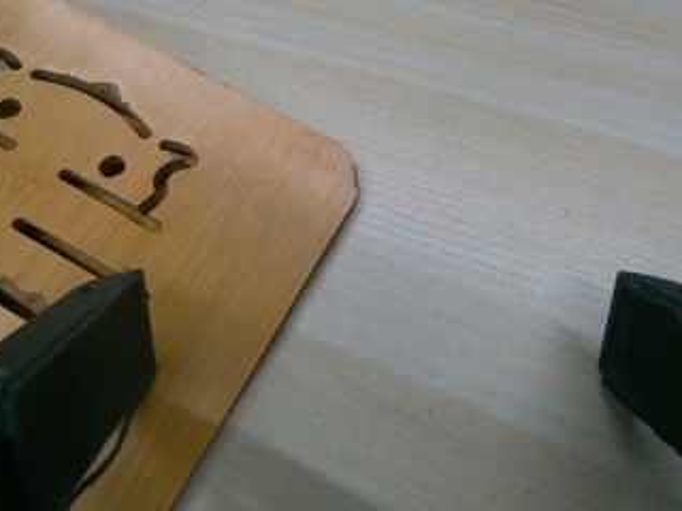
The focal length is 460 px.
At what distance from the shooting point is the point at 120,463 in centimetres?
8.4

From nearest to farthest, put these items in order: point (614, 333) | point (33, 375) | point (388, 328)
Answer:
point (33, 375) < point (614, 333) < point (388, 328)

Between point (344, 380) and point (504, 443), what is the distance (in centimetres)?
3.4

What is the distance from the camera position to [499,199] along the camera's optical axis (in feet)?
0.387

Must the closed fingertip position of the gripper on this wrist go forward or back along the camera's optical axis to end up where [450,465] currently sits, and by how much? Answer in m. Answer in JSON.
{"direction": "back", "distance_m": 0.021}

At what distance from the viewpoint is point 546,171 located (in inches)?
4.76

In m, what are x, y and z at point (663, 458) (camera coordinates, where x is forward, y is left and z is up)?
(0.090, -0.062, -0.039)

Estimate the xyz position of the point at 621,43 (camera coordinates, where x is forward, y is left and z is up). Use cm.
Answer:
(14.0, -8.4, 6.4)

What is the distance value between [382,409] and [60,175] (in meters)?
0.092

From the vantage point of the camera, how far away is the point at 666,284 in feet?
0.248

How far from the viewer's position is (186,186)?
0.364ft

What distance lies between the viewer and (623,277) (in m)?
0.079

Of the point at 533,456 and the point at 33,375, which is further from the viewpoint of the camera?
the point at 533,456

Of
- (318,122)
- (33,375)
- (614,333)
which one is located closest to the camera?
(33,375)

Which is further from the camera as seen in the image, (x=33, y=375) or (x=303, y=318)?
(x=303, y=318)

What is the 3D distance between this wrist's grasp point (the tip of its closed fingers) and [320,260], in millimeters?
13

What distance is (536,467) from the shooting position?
90 mm

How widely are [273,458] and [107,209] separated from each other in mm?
67

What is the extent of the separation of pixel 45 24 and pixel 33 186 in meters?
0.049

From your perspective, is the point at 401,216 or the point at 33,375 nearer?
the point at 33,375

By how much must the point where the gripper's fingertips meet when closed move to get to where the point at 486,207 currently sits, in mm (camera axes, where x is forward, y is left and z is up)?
(5, -30, 19)

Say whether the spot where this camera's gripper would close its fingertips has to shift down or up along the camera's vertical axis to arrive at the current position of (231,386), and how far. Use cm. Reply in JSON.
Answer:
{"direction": "down", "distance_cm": 2.1}

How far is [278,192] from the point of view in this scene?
114 millimetres

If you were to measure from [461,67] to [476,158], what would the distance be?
0.035 m

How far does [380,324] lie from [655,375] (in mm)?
52

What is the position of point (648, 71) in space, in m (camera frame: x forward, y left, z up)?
(0.134, -0.089, 0.053)

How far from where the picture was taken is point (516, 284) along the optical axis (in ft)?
0.353
